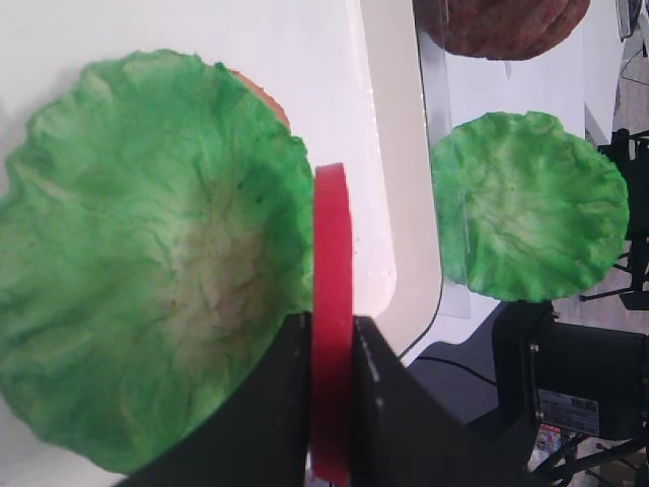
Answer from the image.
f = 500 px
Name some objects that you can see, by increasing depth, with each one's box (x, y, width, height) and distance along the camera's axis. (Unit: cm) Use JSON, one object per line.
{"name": "green lettuce leaf", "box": [0, 51, 313, 422], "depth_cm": 14.1}
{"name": "brown burger patty", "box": [415, 0, 174, 60], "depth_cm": 23.9}
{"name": "white tray", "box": [0, 0, 441, 487], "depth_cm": 24.1}
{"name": "green lettuce leaf", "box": [431, 113, 198, 188], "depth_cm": 29.3}

